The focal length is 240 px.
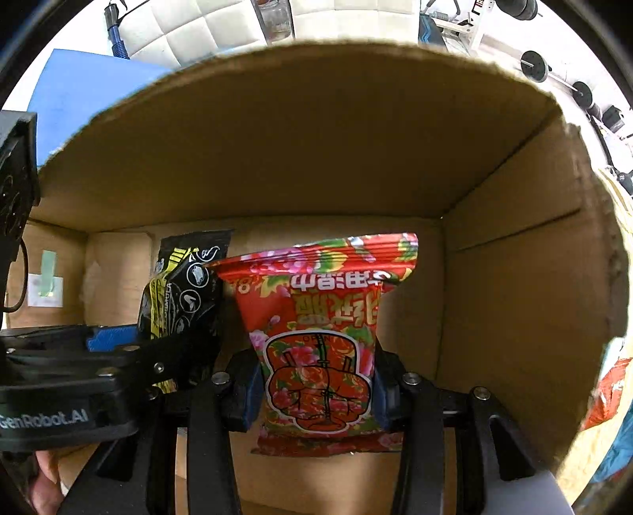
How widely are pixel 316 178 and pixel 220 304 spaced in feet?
0.267

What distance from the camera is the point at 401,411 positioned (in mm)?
68

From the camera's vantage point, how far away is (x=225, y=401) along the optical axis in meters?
0.071

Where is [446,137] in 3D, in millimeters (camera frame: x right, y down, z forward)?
(42, -42, 62)

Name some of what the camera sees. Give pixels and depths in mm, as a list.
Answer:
- black pack (186, 285): 117 mm
- red floral pack (321, 341): 87 mm

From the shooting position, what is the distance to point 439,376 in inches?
4.71

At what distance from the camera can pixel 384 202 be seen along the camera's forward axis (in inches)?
4.59

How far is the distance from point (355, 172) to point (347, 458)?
0.562ft

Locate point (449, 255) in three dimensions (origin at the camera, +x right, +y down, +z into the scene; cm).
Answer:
(7.5, -0.7, 12.2)

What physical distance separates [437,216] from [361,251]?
0.072 meters

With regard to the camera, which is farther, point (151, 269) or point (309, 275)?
point (151, 269)

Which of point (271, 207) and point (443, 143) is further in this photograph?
point (271, 207)

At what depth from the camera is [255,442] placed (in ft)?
0.453

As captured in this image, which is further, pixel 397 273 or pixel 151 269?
pixel 151 269

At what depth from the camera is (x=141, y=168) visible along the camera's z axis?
80 mm

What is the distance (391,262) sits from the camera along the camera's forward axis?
8.3cm

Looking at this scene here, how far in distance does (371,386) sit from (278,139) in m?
0.098

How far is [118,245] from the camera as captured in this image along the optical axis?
0.519 ft
